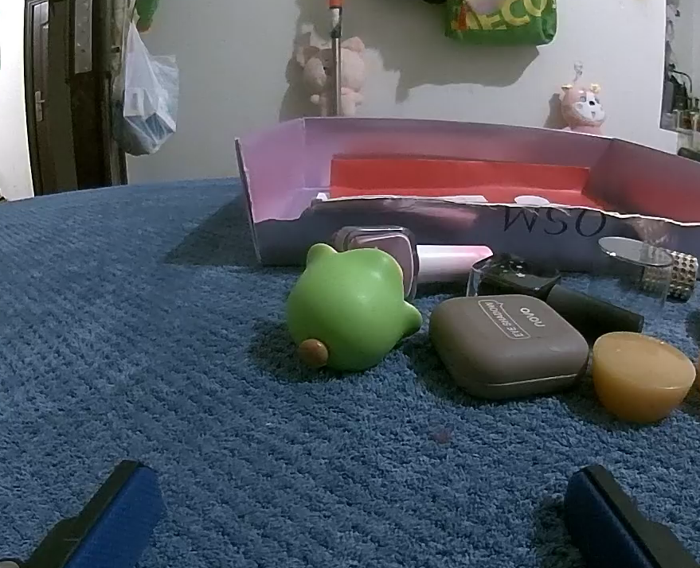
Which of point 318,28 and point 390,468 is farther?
point 318,28

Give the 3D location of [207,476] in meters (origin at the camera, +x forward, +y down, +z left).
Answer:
(0.116, 0.049, 0.037)

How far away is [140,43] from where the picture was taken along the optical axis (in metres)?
0.940

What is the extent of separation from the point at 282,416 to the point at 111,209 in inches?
14.19

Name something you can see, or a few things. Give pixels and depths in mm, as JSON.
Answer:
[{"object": "blue desk", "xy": [126, 380], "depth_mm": 158}, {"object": "purple box", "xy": [492, 181], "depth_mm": 449}]

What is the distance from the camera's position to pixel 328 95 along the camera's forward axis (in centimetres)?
130.2

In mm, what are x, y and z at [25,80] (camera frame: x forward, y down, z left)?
(3313, -1830, 2784)

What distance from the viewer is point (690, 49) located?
49.68 inches

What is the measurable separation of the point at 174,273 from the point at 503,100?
1.381m

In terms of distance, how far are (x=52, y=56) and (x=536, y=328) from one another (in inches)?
41.04

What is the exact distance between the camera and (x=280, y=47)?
1344 mm

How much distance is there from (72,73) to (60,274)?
625mm

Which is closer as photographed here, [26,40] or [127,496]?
[127,496]

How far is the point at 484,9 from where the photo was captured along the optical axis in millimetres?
1150

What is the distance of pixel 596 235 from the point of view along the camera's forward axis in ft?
0.794

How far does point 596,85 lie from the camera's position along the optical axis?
1.318 meters

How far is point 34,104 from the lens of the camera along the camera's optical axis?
11.135 ft

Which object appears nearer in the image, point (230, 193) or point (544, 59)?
point (230, 193)
